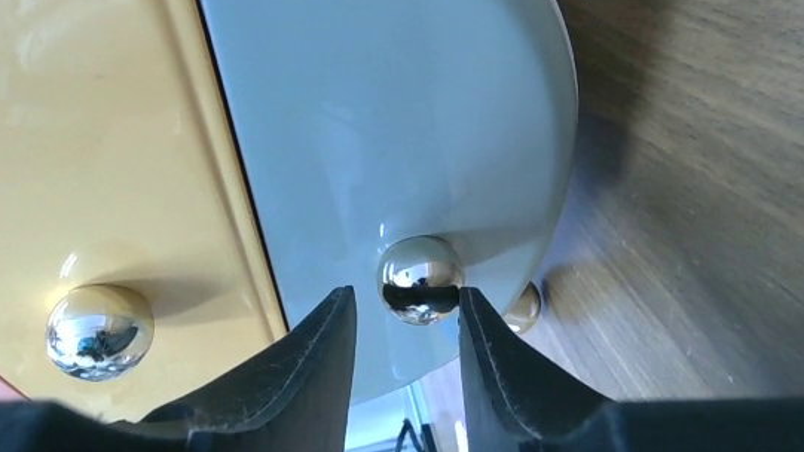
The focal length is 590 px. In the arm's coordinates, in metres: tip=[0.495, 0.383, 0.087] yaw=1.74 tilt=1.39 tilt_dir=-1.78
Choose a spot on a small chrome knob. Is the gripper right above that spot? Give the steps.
Small chrome knob: at (100, 333)
Where the gripper would land: (405, 298)
Gap right in the image ≈ 0.001 m
Gap up in the image ≈ 0.002 m
Image right, in the arm's axes = (cos(yaw), sin(yaw)) = (cos(1.74), sin(1.74)) = (-0.168, 0.986)
Image up, in the arm's axes = (-sin(yaw), cos(yaw)) = (-0.986, -0.168)
Move = gap right × image right + gap up × image up = 0.001 × (-0.168, 0.986) + 0.002 × (-0.986, -0.168) = (-0.002, 0.001) m
Goal = tip + move = (0.495, 0.383) + (-0.002, 0.001) = (0.493, 0.384) m
Length of the move = √((-0.002)² + 0.001²) = 0.002 m
Lined up (within 0.02 m)? 0.002 < 0.02, so yes
